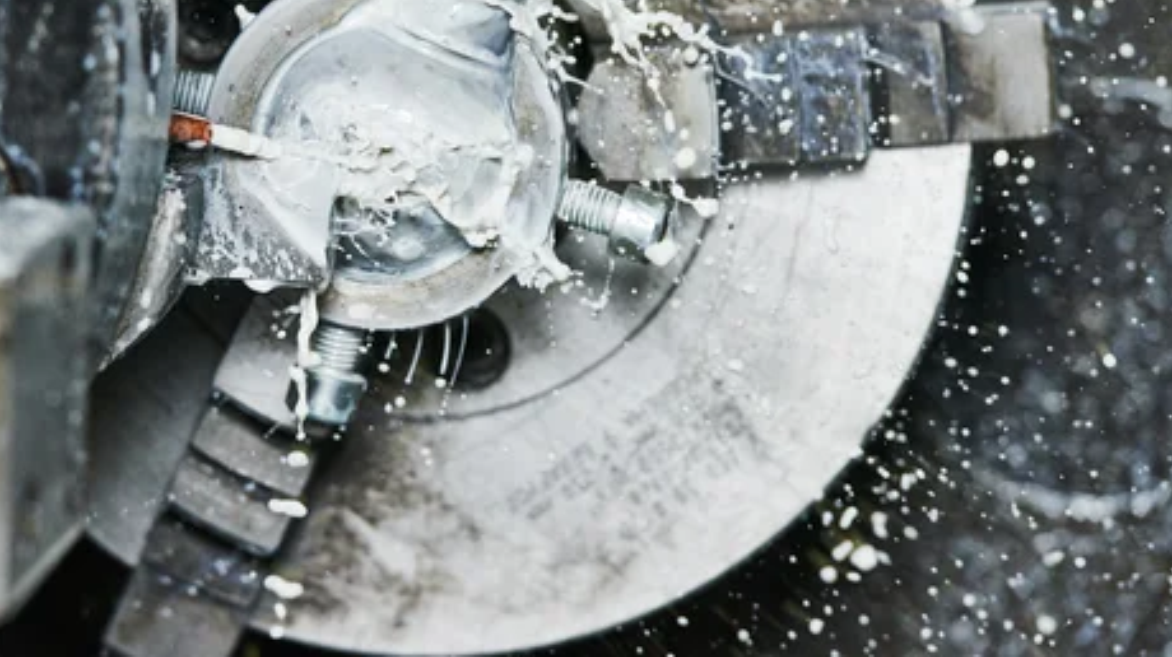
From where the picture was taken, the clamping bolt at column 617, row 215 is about 22.4 inches away.
